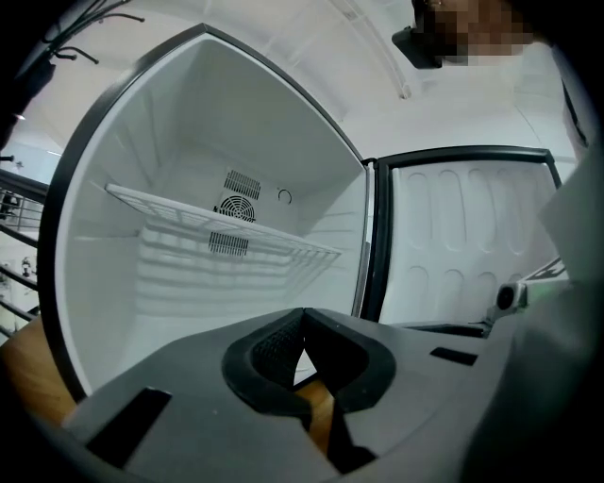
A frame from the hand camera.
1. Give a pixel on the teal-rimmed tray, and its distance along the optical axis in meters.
I don't see a teal-rimmed tray.
